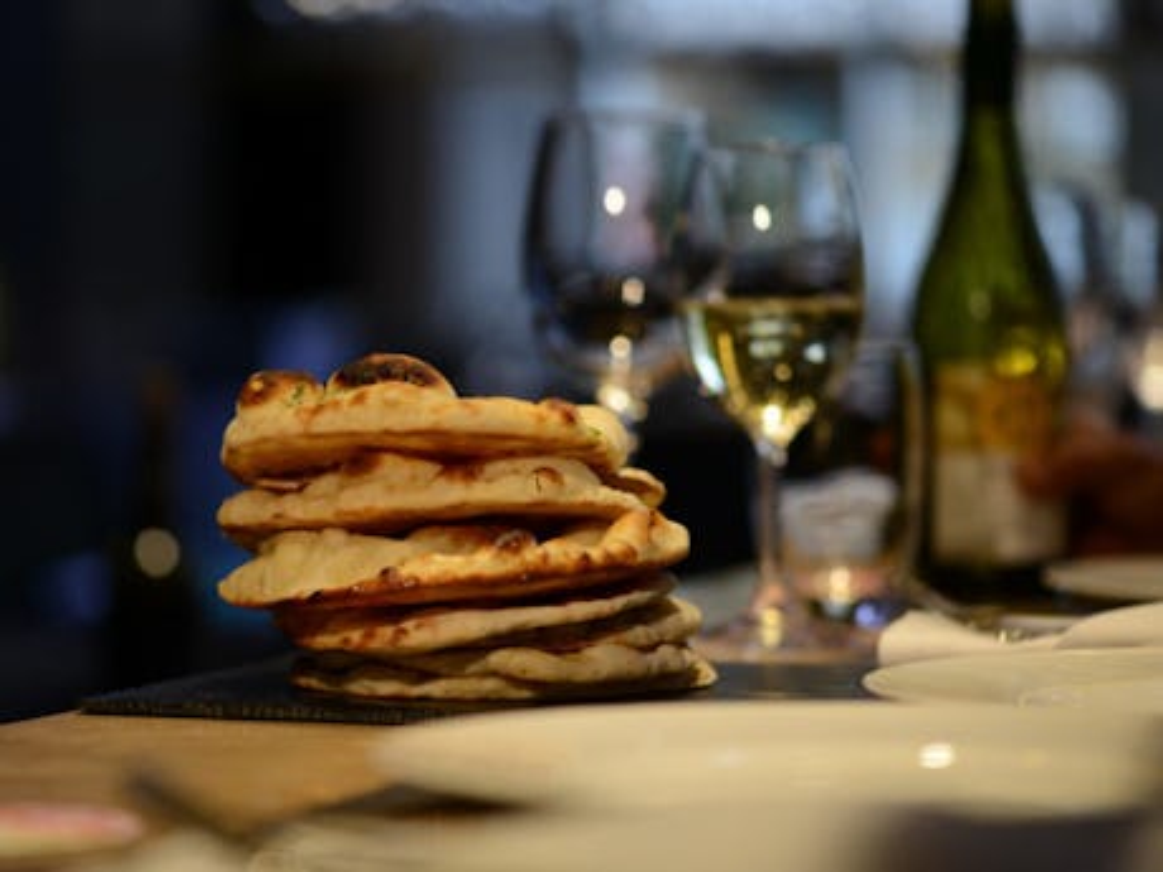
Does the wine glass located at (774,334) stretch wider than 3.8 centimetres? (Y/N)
Y
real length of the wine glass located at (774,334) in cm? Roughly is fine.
22
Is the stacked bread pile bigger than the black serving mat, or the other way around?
black serving mat
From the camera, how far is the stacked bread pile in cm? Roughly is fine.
116
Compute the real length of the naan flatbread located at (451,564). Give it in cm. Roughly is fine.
15
